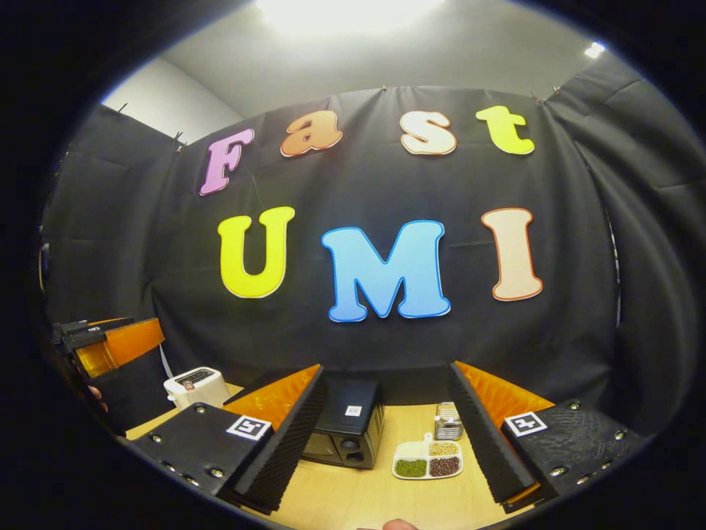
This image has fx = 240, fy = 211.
* **distance from camera to the spot at pixel (438, 241):** 60.4 centimeters
* **the spot at pixel (218, 364) distance from lens:** 71.3 centimeters
* **the spot at pixel (516, 375) distance from viewpoint:** 52.1 centimeters
